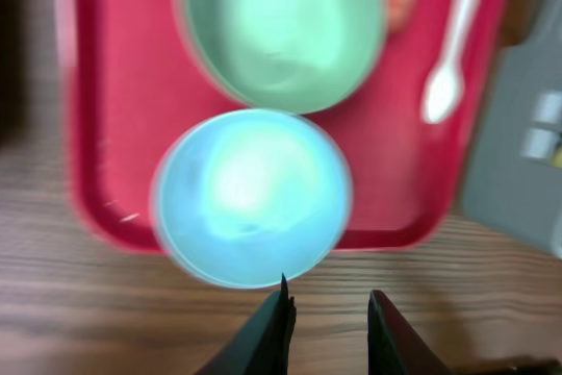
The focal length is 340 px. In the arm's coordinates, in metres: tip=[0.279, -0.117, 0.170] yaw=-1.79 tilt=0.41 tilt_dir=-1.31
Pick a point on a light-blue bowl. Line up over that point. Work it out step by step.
Light-blue bowl: pixel (252, 198)
Where the gripper would land: (247, 177)
Offset right in the picture: about 0.003 m
Offset up in the picture: about -0.016 m
Picture right, in the arm's axes = (cos(yaw), sin(yaw)) = (cos(-1.79), sin(-1.79)) = (-0.217, -0.976)
Picture up, in the arm's axes = (-sin(yaw), cos(yaw)) = (0.976, -0.217)
Move = offset right * picture right + offset up * picture up = 0.003 * (-0.217, -0.976) + (-0.016) * (0.976, -0.217) = (-0.016, 0.001) m
New position = tip + move = (0.279, -0.117) + (-0.016, 0.001) = (0.263, -0.116) m
Length of the move = sqrt((-0.016)^2 + 0.001^2) = 0.016 m
Lined up before the move (within 0.02 m)? 0.016 < 0.02, so yes
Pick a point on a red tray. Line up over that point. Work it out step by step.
Red tray: pixel (111, 156)
Where the gripper would land: (247, 177)
Offset right in the picture: about -0.086 m
Offset up in the picture: about 0.017 m
Picture right, in the arm's axes = (cos(yaw), sin(yaw)) = (cos(-1.79), sin(-1.79)) = (-0.217, -0.976)
Picture up, in the arm's axes = (-sin(yaw), cos(yaw)) = (0.976, -0.217)
Move = offset right * picture right + offset up * picture up = -0.086 * (-0.217, -0.976) + 0.017 * (0.976, -0.217) = (0.035, 0.080) m
New position = tip + move = (0.279, -0.117) + (0.035, 0.080) = (0.314, -0.037) m
Length of the move = sqrt(0.035^2 + 0.080^2) = 0.087 m
Lined up before the move (within 0.02 m)? 0.087 >= 0.02, so no
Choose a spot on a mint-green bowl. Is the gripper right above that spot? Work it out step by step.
Mint-green bowl: pixel (283, 47)
Where the gripper would land: (247, 177)
Offset right in the picture: about 0.032 m
Offset up in the picture: about 0.090 m
Picture right, in the arm's axes = (cos(yaw), sin(yaw)) = (cos(-1.79), sin(-1.79)) = (-0.217, -0.976)
Picture up, in the arm's axes = (-sin(yaw), cos(yaw)) = (0.976, -0.217)
Move = offset right * picture right + offset up * picture up = 0.032 * (-0.217, -0.976) + 0.090 * (0.976, -0.217) = (0.081, -0.051) m
New position = tip + move = (0.279, -0.117) + (0.081, -0.051) = (0.360, -0.168) m
Length of the move = sqrt(0.081^2 + (-0.051)^2) = 0.096 m
Lined up (within 0.02 m)? 0.096 >= 0.02, so no
